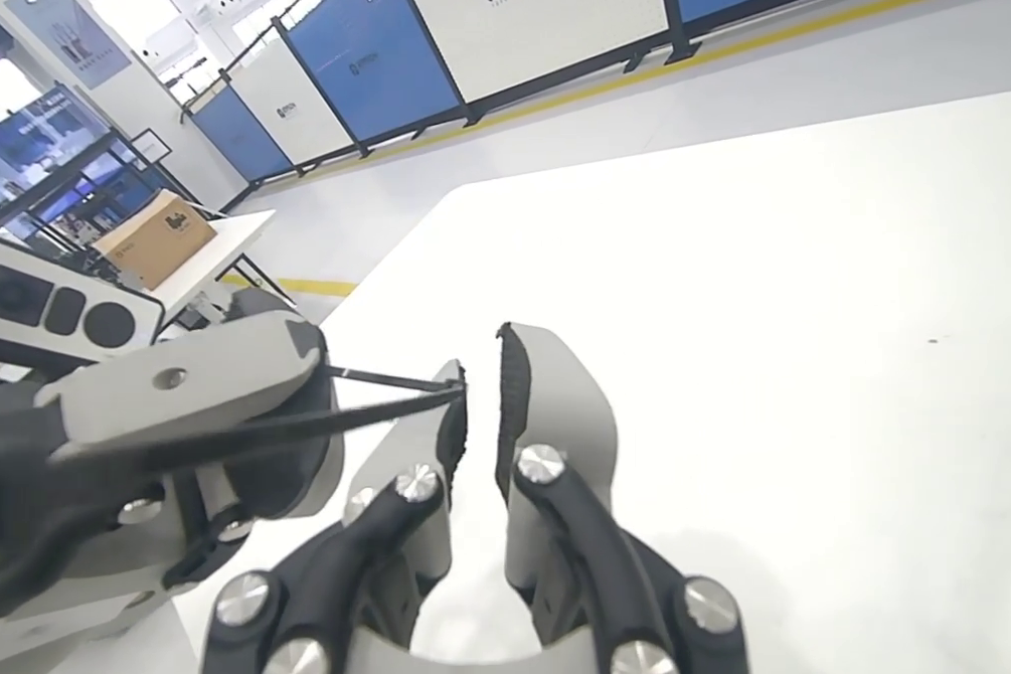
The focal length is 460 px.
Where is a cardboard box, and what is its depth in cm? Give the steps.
Location: (164, 231)
Endpoints: (121, 269), (193, 207)
Span in pixels = √((193 − 121)² + (269 − 207)²) = 95 px
Actual span ≈ 29.0 cm
Distance = focal length × actual span / span in pixels = 460 × 29.0 / 95 = 140.4 cm
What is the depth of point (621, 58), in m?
2.214
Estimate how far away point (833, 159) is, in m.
0.327
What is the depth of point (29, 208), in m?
1.836
